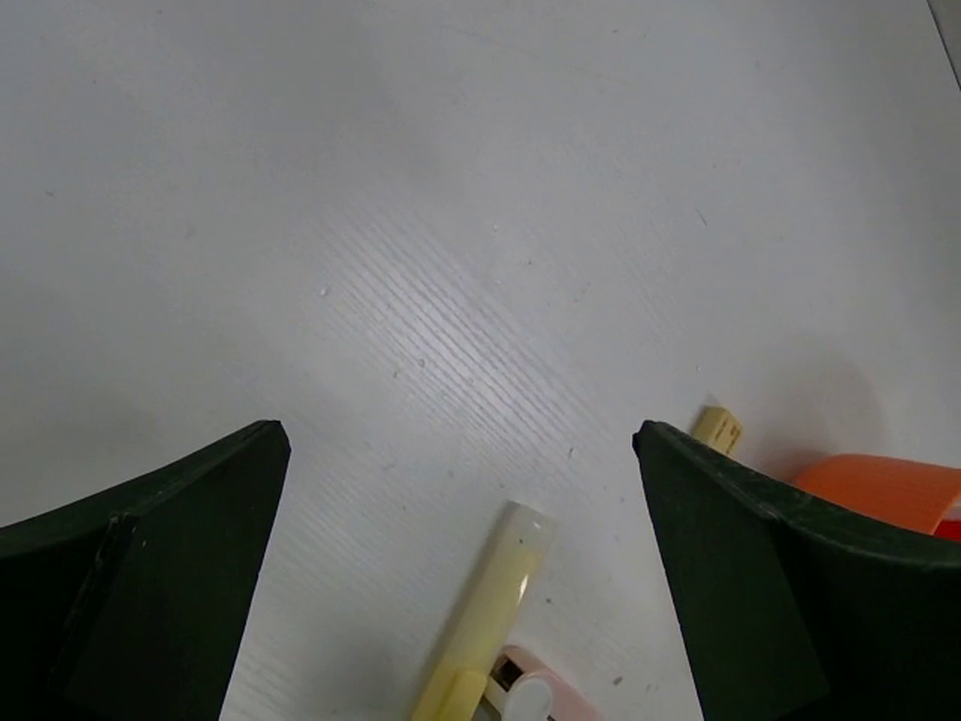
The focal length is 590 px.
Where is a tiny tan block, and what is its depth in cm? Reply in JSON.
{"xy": [718, 428], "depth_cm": 31.8}
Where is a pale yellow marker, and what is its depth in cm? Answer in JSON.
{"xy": [505, 574], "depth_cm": 26.1}
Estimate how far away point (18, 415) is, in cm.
18.3
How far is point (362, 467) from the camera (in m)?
0.237
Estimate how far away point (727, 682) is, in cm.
9.7
